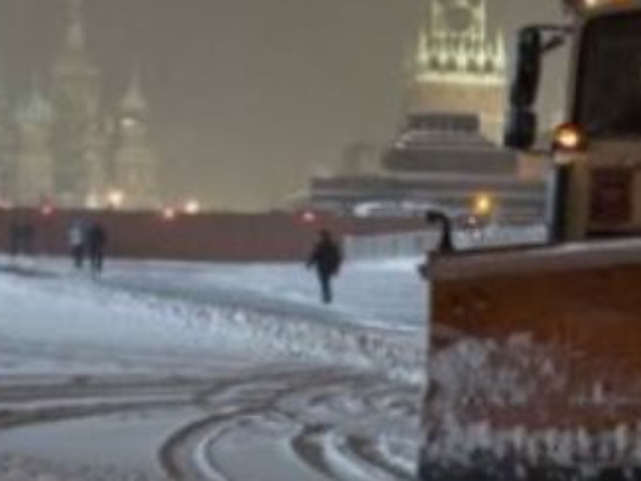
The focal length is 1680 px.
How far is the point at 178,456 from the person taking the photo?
9702 mm

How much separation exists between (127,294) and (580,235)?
18.7m

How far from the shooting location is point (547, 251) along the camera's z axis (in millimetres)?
6419

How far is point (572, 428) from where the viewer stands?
6283mm

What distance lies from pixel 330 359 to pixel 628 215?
9.27 meters

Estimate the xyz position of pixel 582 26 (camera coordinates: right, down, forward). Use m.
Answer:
(1.36, -1.11, 8.65)

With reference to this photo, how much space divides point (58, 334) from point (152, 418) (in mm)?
8255

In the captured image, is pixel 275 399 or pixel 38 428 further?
pixel 275 399

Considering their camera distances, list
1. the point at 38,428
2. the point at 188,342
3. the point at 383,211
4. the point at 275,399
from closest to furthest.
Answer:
the point at 38,428, the point at 275,399, the point at 188,342, the point at 383,211

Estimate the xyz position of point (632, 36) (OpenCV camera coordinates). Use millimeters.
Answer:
(1598, -1050, 8543)

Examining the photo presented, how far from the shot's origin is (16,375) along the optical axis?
1451 centimetres

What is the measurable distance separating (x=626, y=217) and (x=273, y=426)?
3.80m

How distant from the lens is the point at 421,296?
32.2 m

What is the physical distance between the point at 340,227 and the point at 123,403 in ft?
190

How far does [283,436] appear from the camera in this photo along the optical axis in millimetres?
10643

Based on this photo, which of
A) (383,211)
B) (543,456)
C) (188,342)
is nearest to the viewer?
(543,456)

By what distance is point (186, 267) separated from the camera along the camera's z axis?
170 ft

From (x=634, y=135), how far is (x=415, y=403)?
494 cm

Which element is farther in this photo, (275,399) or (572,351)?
(275,399)

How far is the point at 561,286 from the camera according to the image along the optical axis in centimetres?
633

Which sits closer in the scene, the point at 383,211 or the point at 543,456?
the point at 543,456

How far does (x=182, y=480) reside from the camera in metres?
8.81

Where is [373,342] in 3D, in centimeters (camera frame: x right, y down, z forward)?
(60, 113, 1873)
